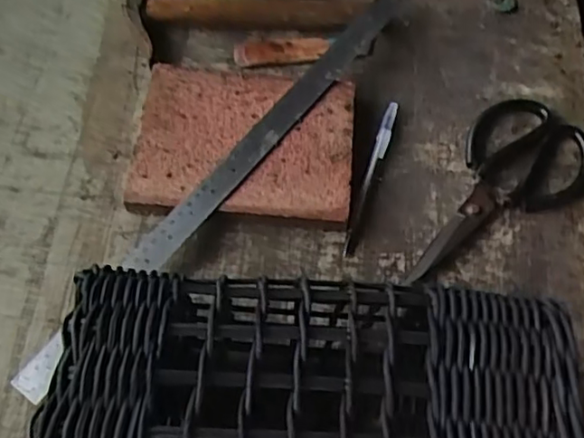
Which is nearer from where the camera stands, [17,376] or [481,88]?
[17,376]

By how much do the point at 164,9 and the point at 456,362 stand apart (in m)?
0.428

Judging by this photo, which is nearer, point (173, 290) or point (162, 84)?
point (173, 290)

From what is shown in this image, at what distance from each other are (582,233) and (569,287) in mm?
52

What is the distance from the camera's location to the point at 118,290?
1.144ft

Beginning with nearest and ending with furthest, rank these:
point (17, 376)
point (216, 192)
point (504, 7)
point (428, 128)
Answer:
point (17, 376), point (216, 192), point (428, 128), point (504, 7)

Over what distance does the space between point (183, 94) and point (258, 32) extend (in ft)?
0.374

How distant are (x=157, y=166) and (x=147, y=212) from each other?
0.038 metres

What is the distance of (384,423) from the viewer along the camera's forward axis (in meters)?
0.325

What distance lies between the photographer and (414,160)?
1.781 feet

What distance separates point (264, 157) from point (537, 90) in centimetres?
27.7

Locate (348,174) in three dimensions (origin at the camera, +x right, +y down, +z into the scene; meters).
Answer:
(0.047, -0.037, 0.509)

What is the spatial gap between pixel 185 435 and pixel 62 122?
1.114 feet

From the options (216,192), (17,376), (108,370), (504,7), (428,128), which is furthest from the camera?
(504,7)

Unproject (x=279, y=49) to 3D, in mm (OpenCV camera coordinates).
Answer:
(-12, -161, 587)

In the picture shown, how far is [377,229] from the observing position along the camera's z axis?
0.514 meters

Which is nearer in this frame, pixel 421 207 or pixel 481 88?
pixel 421 207

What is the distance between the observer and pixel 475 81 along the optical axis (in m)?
0.587

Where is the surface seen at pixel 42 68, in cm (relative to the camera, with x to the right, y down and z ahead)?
(-23.1, -14.0, 57.3)

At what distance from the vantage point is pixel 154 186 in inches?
19.65

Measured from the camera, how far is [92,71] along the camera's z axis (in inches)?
22.54

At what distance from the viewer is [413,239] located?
51.1cm

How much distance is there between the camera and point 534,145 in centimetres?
55.2
